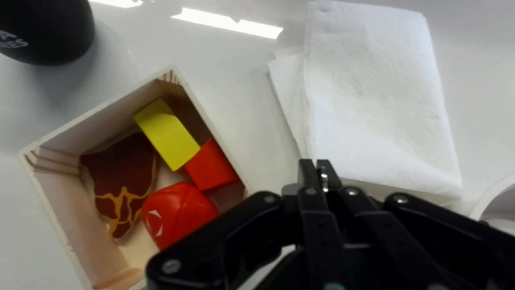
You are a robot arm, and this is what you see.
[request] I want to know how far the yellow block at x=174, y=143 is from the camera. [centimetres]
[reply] 24.7
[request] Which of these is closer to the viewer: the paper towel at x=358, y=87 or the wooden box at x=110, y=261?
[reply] wooden box
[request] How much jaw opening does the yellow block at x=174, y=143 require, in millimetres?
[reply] 29
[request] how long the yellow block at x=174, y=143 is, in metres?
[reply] 0.059
